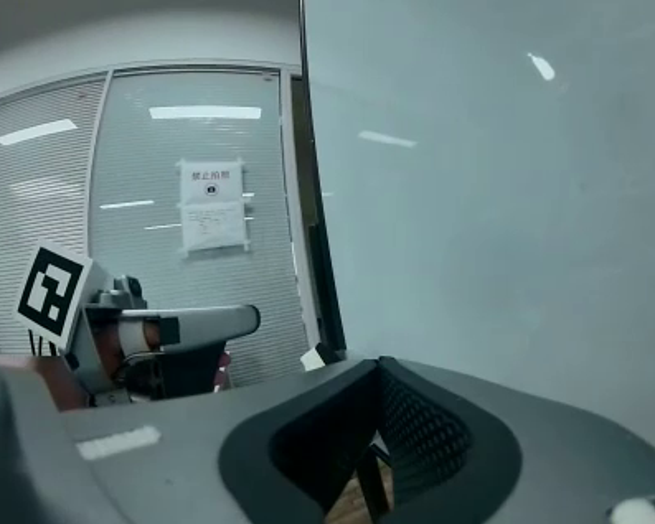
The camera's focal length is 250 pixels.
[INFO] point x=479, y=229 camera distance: 4.9 in
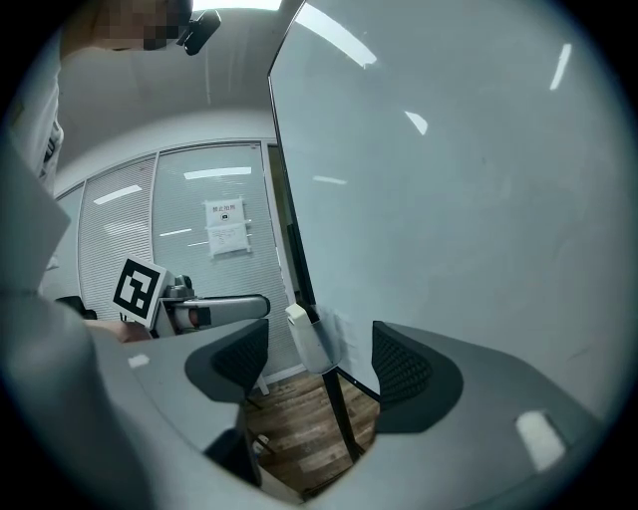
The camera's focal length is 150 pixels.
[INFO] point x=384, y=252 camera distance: 5.6 in
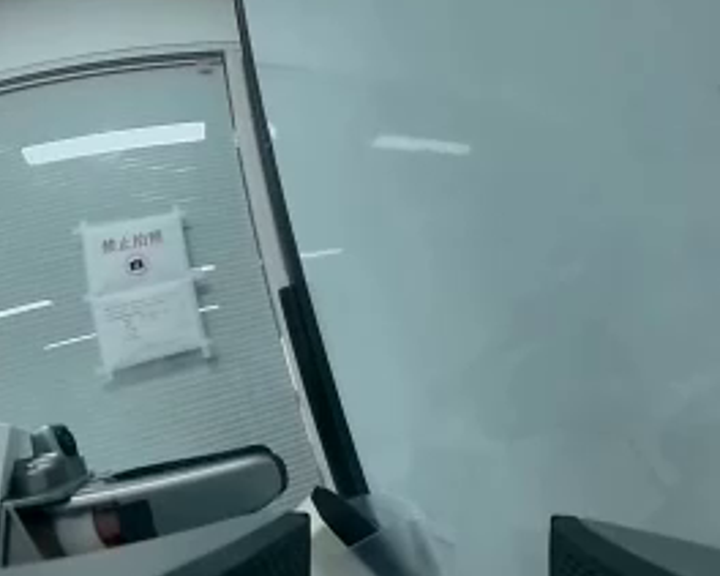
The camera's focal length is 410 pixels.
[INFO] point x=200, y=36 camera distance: 60.1 in
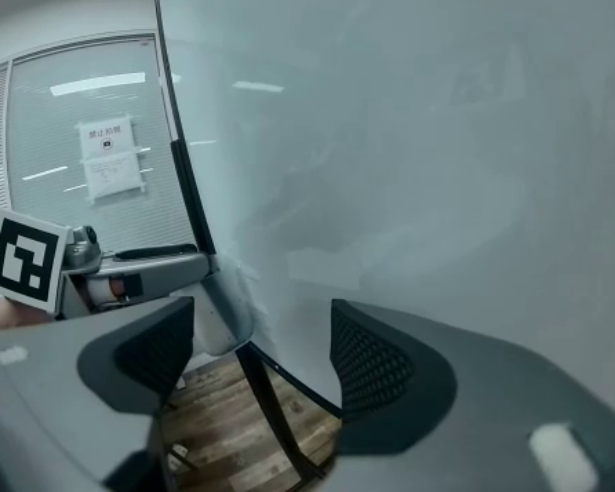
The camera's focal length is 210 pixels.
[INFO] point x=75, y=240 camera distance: 4.7 in
